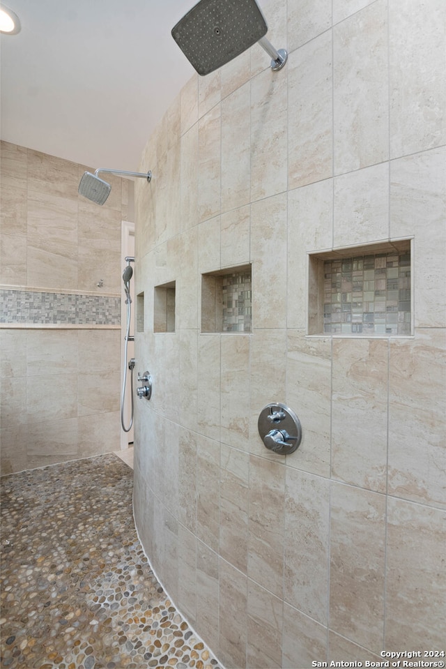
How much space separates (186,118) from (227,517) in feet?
5.06

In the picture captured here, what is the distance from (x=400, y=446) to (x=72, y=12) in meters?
2.17

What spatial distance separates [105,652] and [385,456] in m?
1.29

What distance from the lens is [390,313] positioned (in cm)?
84

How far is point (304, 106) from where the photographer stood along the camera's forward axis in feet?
2.94

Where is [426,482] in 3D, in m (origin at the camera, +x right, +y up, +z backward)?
(0.44, -0.32, -0.71)

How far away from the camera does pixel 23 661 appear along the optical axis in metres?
1.20

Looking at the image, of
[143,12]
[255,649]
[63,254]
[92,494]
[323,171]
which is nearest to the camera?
[323,171]

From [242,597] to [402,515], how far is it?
66 cm

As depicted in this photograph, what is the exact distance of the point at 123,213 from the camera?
10.2 ft

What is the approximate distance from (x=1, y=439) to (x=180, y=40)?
9.54 ft

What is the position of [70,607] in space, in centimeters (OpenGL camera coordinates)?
(-66, -118, -142)

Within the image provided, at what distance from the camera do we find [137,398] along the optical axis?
1.99 metres

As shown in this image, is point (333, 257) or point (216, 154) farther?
point (216, 154)

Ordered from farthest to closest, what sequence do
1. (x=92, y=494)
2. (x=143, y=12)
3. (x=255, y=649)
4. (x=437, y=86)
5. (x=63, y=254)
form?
(x=63, y=254) > (x=92, y=494) > (x=143, y=12) > (x=255, y=649) > (x=437, y=86)

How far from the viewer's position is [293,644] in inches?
37.0

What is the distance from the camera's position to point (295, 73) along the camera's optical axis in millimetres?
917

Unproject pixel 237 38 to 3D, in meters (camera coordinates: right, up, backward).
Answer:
(0.04, 0.72, -0.80)

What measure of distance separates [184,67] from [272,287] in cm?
163

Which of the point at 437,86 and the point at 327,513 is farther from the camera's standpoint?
the point at 327,513

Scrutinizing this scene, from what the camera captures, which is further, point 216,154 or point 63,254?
point 63,254

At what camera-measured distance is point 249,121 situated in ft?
3.43

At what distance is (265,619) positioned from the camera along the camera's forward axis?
39.8 inches
